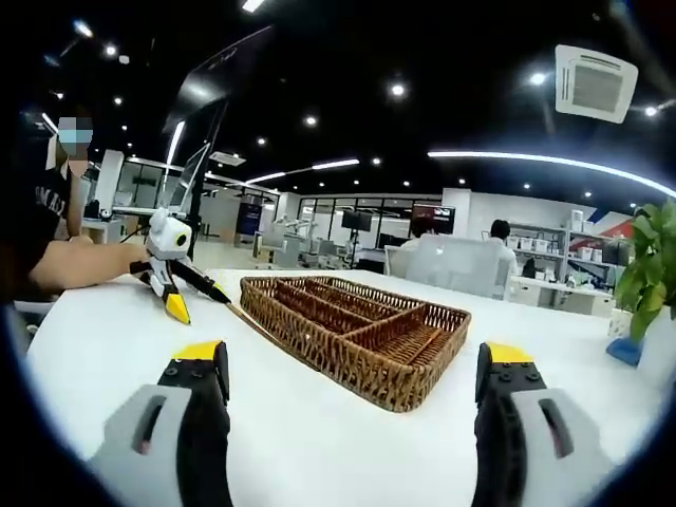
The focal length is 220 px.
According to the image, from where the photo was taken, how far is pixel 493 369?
0.227ft

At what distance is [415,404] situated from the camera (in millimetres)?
166

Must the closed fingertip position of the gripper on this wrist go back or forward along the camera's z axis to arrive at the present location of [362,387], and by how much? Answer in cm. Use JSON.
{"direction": "forward", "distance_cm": 5.4}

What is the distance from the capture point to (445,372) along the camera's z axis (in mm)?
244

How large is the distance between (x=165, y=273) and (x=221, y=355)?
0.299 meters

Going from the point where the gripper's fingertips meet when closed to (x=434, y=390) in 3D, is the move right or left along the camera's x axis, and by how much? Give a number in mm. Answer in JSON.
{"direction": "right", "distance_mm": 86}

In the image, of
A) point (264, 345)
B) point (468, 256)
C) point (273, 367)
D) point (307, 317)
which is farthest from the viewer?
point (468, 256)

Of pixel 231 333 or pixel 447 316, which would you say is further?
pixel 447 316

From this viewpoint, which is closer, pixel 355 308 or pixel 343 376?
pixel 343 376

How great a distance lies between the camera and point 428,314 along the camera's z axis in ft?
1.292

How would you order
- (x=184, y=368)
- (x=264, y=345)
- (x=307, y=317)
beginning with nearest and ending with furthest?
(x=184, y=368) → (x=264, y=345) → (x=307, y=317)

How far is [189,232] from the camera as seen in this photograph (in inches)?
12.45

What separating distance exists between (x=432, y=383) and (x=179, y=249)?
0.425m

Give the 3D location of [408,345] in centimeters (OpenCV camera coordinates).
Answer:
(8.8, 14.8, 30.1)

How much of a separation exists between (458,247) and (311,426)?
3.448 ft

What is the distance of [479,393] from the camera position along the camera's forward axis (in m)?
0.072

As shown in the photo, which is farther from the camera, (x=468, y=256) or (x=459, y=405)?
(x=468, y=256)

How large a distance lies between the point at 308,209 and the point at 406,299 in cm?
515.0

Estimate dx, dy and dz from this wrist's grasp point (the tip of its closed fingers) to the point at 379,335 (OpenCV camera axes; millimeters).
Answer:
(29, 63, 151)

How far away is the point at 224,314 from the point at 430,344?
34.1 cm

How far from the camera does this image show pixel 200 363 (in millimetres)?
70

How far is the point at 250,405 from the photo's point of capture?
14.2 cm

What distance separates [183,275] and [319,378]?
1.010ft

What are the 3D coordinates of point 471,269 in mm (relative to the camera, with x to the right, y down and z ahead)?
(574, 109, 932)

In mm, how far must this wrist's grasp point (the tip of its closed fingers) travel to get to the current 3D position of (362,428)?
98

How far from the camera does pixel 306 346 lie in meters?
0.237

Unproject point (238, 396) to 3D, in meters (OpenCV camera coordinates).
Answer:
(-0.100, 0.135, 0.148)
